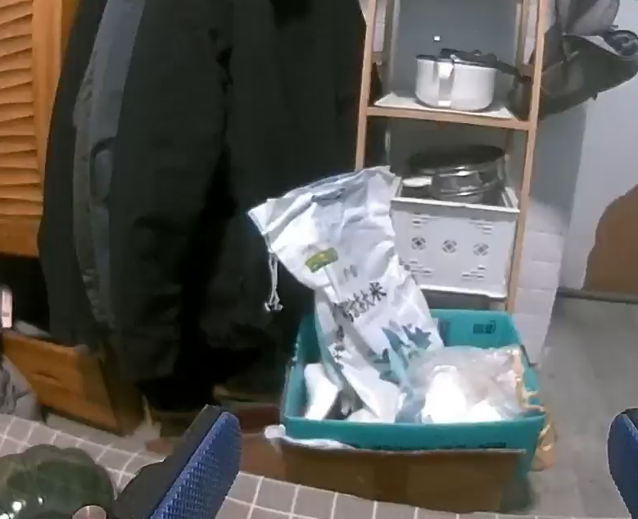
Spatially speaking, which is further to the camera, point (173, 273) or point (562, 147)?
point (562, 147)

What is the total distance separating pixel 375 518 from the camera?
444 mm

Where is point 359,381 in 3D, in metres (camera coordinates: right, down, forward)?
(0.054, 0.170, 0.691)

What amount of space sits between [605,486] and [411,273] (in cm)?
62.6

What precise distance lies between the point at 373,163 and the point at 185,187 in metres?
0.43

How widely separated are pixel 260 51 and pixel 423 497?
27.23 inches

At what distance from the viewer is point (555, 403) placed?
3.743ft

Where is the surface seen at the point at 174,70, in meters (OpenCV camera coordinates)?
(-0.214, -0.263, 0.666)

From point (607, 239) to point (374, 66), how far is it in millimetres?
1082

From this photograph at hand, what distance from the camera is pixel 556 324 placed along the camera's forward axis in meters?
1.49

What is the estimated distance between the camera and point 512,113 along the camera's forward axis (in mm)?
845

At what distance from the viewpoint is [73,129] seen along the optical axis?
0.72m

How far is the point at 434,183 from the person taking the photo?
924 mm

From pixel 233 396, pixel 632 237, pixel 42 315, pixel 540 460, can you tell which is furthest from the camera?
pixel 632 237

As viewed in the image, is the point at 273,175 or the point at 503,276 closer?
the point at 273,175

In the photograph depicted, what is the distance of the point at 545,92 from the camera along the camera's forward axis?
80.6 cm

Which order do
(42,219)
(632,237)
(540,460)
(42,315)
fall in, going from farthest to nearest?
(632,237) → (42,315) → (42,219) → (540,460)

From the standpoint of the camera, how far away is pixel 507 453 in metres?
0.61

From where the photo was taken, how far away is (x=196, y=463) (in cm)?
9.3

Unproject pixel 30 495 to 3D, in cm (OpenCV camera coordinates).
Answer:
(-34.7, 25.6, 46.7)

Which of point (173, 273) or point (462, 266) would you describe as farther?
point (462, 266)

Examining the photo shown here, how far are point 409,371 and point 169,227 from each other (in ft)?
1.28

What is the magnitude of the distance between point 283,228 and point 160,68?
29.5 cm
